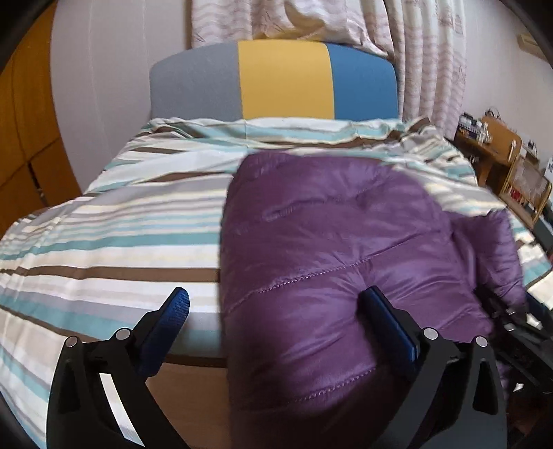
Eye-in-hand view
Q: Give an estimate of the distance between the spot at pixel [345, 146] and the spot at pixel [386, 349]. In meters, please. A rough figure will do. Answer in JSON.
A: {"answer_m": 0.78}
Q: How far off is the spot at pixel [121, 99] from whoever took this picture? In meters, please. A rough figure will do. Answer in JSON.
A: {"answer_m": 0.80}
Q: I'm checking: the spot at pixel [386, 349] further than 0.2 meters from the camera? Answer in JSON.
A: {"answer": false}
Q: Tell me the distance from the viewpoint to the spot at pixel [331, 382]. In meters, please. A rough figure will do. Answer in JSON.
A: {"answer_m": 0.08}
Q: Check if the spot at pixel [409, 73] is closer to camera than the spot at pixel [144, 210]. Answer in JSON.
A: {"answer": false}
